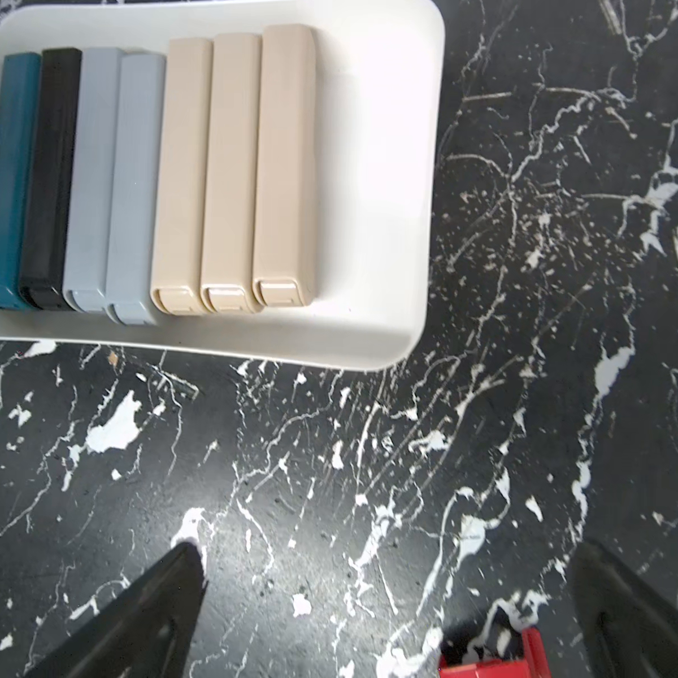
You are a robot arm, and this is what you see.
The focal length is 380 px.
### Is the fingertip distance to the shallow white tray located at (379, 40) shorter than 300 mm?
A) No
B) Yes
B

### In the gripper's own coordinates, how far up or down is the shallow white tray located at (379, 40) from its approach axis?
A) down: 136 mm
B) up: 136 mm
B

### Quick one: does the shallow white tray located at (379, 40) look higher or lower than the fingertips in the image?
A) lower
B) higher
B

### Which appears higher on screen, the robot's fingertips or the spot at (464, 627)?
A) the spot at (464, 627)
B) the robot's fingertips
B

